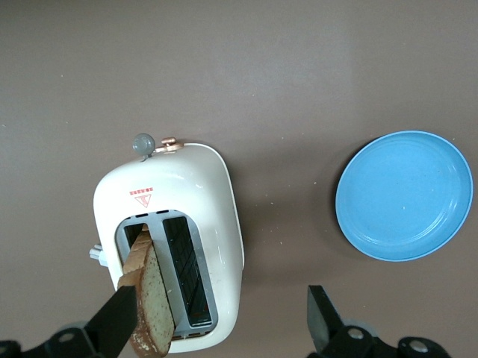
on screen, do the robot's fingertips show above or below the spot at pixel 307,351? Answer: above
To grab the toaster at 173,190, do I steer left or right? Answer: left
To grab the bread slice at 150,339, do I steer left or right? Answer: left
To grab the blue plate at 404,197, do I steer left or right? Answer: right
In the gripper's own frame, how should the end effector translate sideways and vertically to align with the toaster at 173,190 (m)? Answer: 0.056 m left and 0.044 m up
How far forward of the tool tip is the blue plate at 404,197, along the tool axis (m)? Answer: approximately 0.277 m
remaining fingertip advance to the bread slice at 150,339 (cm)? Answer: approximately 8.0 cm
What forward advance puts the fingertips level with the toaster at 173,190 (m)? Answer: approximately 0.121 m
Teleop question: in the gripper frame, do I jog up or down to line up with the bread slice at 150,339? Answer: down
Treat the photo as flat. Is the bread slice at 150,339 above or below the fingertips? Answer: below
